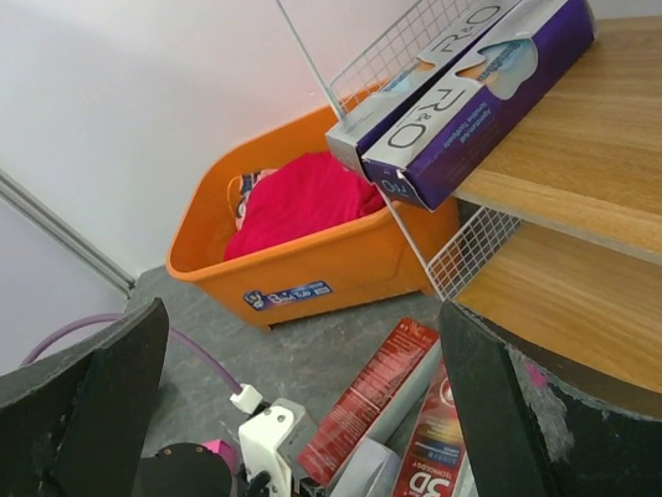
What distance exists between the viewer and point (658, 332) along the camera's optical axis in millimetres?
439

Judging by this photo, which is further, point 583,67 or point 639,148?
point 583,67

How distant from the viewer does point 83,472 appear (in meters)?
0.092

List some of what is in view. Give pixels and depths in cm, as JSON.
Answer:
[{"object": "bottom board", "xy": [590, 308], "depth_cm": 48.3}]

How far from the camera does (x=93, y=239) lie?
0.988m

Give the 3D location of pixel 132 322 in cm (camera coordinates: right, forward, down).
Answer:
(-5.1, 12.2, 1.9)

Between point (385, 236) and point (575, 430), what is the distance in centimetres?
43.6

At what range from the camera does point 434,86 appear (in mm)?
356

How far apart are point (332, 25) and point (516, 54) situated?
36.0 cm

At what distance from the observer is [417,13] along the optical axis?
1.991 feet

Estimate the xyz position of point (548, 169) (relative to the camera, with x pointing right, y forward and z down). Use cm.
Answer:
(13.2, 30.0, -4.8)

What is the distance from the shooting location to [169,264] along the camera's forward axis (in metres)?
0.639

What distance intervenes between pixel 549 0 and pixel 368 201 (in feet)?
0.919

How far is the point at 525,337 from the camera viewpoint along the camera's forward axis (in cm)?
49.7

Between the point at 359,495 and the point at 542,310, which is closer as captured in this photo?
the point at 359,495

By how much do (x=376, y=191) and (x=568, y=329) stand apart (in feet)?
0.843

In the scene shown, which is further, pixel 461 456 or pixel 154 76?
pixel 154 76

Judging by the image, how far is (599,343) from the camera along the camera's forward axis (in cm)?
45.7
